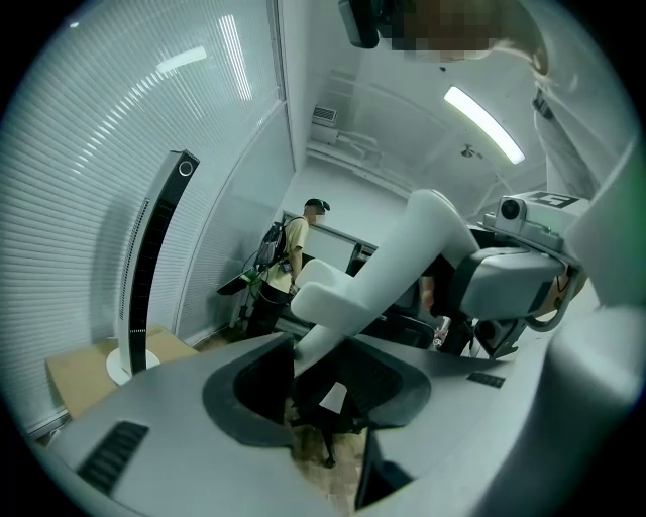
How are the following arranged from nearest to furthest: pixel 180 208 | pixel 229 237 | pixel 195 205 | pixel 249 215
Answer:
pixel 180 208 → pixel 195 205 → pixel 229 237 → pixel 249 215

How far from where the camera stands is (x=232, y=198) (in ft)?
3.381

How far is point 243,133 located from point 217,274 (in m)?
1.125

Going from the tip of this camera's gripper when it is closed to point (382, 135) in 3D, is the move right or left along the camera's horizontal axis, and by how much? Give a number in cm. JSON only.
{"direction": "right", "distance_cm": 97.9}

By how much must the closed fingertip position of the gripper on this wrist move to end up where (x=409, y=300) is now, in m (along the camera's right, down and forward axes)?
(0.328, 0.103, 0.402)

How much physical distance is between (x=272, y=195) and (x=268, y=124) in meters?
0.780

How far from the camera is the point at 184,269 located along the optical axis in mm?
785

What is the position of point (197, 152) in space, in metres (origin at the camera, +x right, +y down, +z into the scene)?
(-0.619, -0.539, 0.561)

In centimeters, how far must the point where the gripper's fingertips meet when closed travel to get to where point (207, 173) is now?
102.6

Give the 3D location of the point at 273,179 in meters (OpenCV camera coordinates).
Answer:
(-0.501, -0.867, 1.523)

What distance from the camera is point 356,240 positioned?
93.60 inches

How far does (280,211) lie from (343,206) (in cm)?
98.1

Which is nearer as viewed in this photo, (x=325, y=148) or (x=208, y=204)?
(x=208, y=204)

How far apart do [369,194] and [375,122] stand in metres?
1.140

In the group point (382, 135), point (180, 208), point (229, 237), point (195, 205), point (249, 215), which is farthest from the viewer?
point (382, 135)

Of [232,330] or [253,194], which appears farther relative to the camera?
[232,330]

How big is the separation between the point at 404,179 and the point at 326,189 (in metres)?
1.239

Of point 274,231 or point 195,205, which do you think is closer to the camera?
point 195,205

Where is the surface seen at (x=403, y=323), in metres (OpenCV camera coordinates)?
(0.299, 0.232, 0.481)

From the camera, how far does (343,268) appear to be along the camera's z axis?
7.908 ft

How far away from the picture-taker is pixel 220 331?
144.2cm

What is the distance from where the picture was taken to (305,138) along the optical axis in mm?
1800

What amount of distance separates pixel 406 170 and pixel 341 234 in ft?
5.513

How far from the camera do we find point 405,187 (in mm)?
2045

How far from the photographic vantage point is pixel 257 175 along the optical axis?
121.9 centimetres

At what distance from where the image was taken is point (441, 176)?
2034 millimetres

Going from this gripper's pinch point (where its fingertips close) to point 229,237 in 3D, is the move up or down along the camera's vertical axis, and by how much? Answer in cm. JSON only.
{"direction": "up", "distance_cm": 23.2}
